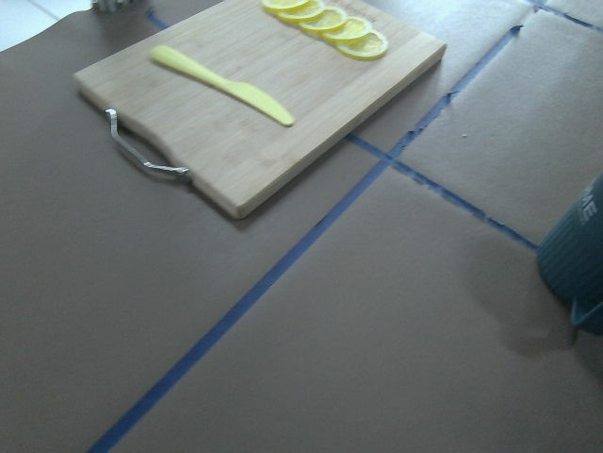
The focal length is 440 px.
Query: When you look at this picture and think about how far things are from the camera, which would you say is nearer, the spot at pixel (464,268) or the spot at pixel (76,360)?
a) the spot at pixel (464,268)
b) the spot at pixel (76,360)
Result: b
Query: Find the depth of the spot at pixel (214,189).
a) 4 inches
b) 2 inches
c) 14 inches
d) 8 inches
Result: c
Query: Quick one: the spot at pixel (8,246) or the spot at pixel (196,374), which is farther out from the camera?
a) the spot at pixel (8,246)
b) the spot at pixel (196,374)
Result: a
Query: closer one? the spot at pixel (98,234) / the spot at pixel (143,117)
a) the spot at pixel (143,117)
b) the spot at pixel (98,234)
Result: b
